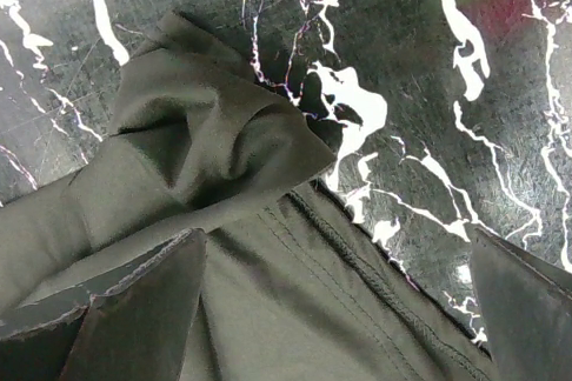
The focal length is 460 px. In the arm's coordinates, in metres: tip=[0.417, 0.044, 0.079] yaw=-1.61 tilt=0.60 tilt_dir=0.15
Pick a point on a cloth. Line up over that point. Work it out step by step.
Cloth: pixel (320, 358)
Spot straight below the gripper: (355, 181)
Gap right in the image ~ -0.019 m
Gap up in the image ~ -0.101 m
Image right, in the arm's axes = (cos(yaw), sin(yaw)) = (cos(-1.61), sin(-1.61)) = (-0.039, -0.999)
Image up, in the arm's axes = (-sin(yaw), cos(yaw)) = (0.999, -0.039)
Move = gap right * image right + gap up * image up = -0.019 * (-0.039, -0.999) + (-0.101) * (0.999, -0.039) = (-0.100, 0.023) m
Target = tip + move = (0.417, 0.044) + (-0.100, 0.023) = (0.317, 0.067) m
Distance to move = sqrt((-0.100)**2 + 0.023**2) = 0.103 m
Already lined up (within 0.02 m)? 0.103 >= 0.02, so no
